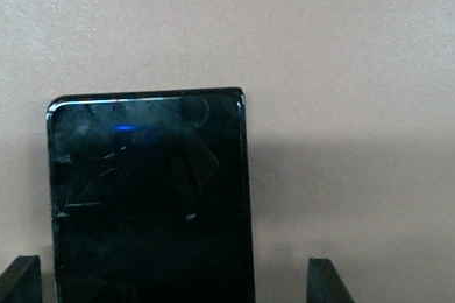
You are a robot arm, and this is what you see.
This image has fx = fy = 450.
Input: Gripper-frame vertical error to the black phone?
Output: up: 2.4 cm
